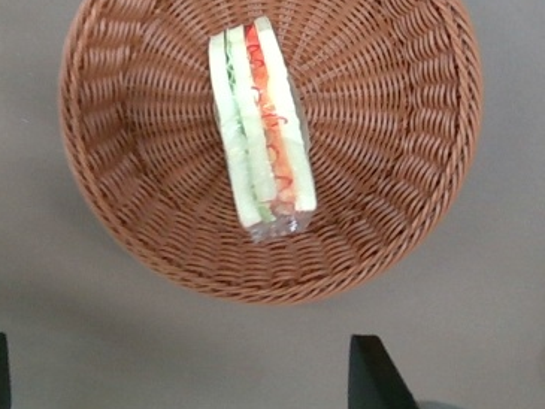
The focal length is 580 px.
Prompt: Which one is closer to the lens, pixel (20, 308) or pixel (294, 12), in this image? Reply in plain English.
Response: Between pixel (20, 308) and pixel (294, 12), the lens is nearest to pixel (294, 12).

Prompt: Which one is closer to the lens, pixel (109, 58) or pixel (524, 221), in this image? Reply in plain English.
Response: Between pixel (109, 58) and pixel (524, 221), the lens is nearest to pixel (109, 58).

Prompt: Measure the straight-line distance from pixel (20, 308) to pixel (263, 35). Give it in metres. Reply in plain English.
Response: The estimated distance from pixel (263, 35) to pixel (20, 308) is 0.323 m.

